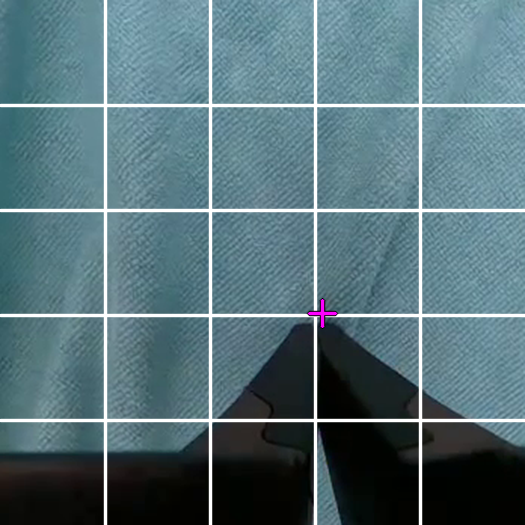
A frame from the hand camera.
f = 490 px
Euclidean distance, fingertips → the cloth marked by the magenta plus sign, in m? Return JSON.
{"value_m": 0.009}

